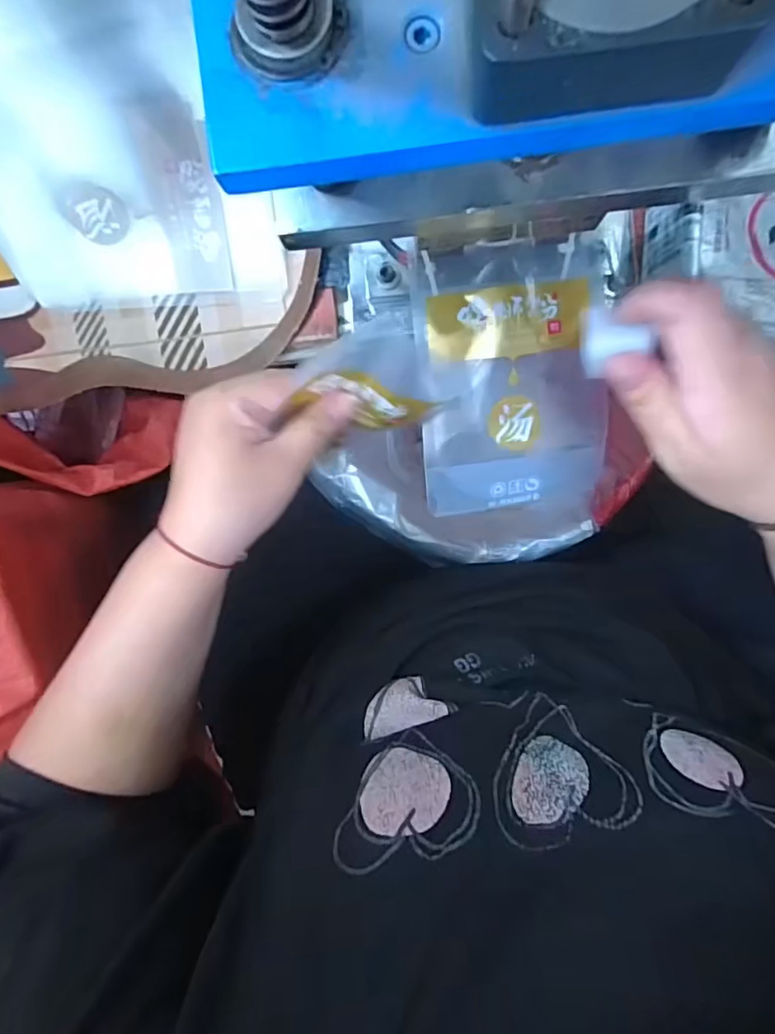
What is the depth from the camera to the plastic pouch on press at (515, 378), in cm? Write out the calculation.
Edges: (508, 242), (508, 507)
Actual size across the line of sight ~ 16.6 cm
Size in pixels = 507 - 242 = 265 px
Focal length ~ 570 px
Depth = focal length * actual size / size in pixels = 570 * 16.6 / 265 = 35.7 cm
